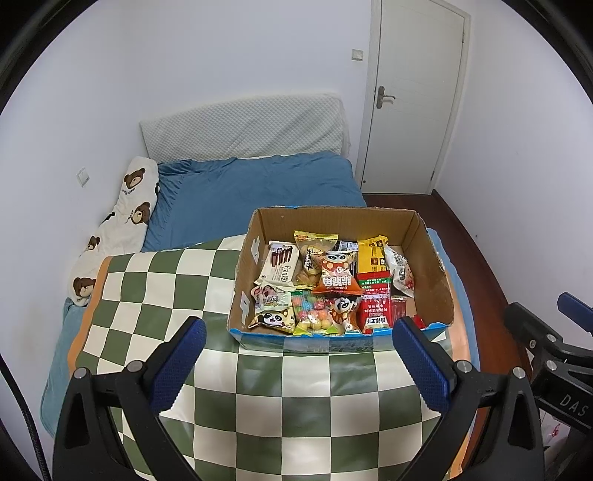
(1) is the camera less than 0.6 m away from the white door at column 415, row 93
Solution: no
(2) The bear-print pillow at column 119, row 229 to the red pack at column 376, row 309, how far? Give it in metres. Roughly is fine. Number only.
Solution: 1.22
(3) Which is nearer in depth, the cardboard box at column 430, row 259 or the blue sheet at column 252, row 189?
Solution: cardboard box
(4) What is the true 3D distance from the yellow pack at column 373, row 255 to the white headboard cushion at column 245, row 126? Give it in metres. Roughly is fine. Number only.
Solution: 1.37
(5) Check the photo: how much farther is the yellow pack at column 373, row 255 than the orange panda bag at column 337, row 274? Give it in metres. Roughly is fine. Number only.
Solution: 0.06
